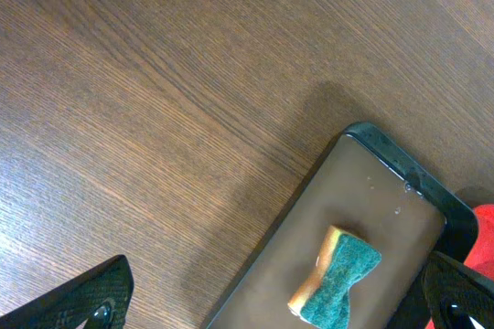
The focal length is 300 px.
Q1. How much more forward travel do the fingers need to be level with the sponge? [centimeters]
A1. 14.2 centimeters

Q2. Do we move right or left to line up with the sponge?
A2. Right

